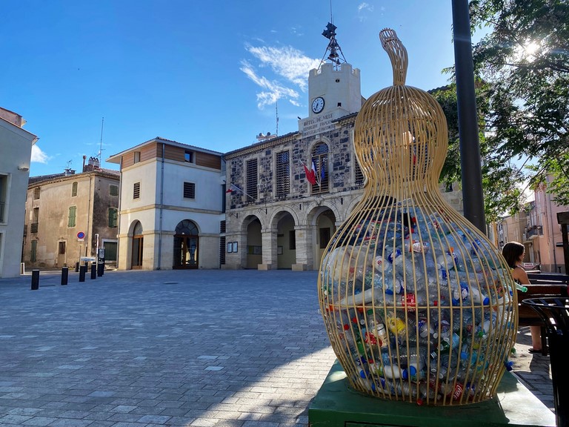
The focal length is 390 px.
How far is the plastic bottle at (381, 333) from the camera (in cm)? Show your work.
Endpoints: (376, 324), (386, 345)
Actual span ≈ 10.4 cm
Span in the image = sqrt((386 - 376)^2 + (345 - 324)^2) = 23 px
Distance = focal length * actual span / span in the image = 390 * 10.4 / 23 = 176.3 cm
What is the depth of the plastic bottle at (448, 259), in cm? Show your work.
Endpoints: (436, 260), (458, 260)
Actual span ≈ 9.8 cm
Span in the image = 458 - 436 = 22 px
Distance = focal length * actual span / span in the image = 390 * 9.8 / 22 = 173.7 cm
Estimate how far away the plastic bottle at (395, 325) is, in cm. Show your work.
Endpoints: (386, 325), (406, 325)
Actual span ≈ 8.6 cm
Span in the image = 406 - 386 = 20 px
Distance = focal length * actual span / span in the image = 390 * 8.6 / 20 = 167.7 cm
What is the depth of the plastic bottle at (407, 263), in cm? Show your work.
Endpoints: (388, 255), (423, 277)
Actual span ≈ 18.6 cm
Span in the image = sqrt((423 - 388)^2 + (277 - 255)^2) = 41 px
Distance = focal length * actual span / span in the image = 390 * 18.6 / 41 = 176.9 cm
